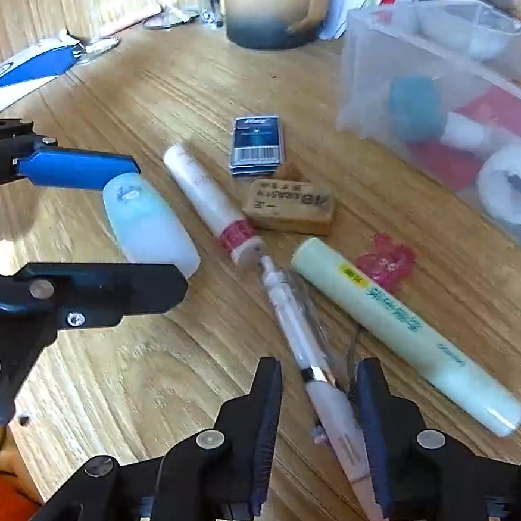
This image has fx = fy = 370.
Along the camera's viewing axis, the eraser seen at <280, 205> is 6.4 inches out.
